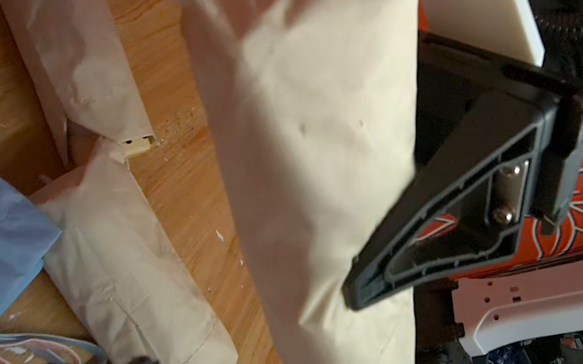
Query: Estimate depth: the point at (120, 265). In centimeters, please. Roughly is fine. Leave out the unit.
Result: 28
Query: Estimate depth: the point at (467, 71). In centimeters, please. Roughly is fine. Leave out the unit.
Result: 15
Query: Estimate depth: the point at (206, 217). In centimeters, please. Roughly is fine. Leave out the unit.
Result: 41
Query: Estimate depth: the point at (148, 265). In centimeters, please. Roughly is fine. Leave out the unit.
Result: 29
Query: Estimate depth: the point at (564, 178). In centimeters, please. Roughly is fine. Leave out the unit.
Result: 15
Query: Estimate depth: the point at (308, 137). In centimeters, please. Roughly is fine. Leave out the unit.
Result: 10
